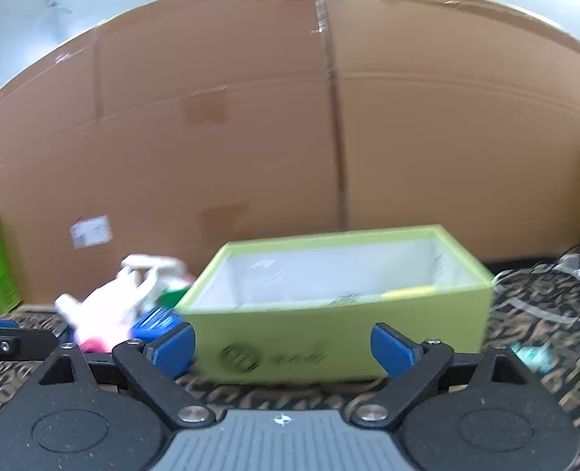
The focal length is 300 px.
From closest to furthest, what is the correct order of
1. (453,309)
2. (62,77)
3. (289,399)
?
1. (453,309)
2. (289,399)
3. (62,77)

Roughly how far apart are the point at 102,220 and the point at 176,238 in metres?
0.13

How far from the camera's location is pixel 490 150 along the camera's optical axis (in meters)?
0.36

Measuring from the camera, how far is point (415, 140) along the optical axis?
0.37m

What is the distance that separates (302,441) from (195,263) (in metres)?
0.41

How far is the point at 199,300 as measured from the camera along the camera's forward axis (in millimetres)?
276

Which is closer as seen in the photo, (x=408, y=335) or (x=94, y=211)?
(x=408, y=335)

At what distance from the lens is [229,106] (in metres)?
0.37

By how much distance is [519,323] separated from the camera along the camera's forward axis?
0.28 meters

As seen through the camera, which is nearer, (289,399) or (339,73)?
(289,399)

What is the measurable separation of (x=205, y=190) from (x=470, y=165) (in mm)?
378

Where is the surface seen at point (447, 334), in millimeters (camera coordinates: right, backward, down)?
(137, -227, 84)

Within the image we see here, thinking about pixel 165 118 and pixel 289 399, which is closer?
pixel 289 399

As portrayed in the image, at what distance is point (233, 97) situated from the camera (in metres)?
0.36

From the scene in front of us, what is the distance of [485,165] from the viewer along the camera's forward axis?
0.37 m

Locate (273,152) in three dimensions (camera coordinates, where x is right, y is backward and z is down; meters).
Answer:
(-0.022, -0.384, -0.108)

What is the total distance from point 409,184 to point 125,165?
400 millimetres

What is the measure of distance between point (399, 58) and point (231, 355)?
0.41 meters

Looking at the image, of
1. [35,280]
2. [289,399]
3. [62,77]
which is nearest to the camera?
[289,399]

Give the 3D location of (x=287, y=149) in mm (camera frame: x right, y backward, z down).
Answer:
(-3, -382, -112)

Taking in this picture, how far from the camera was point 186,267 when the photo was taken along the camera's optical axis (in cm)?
42.9

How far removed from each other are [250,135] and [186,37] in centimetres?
17.4

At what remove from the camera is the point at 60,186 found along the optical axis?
39.3 centimetres
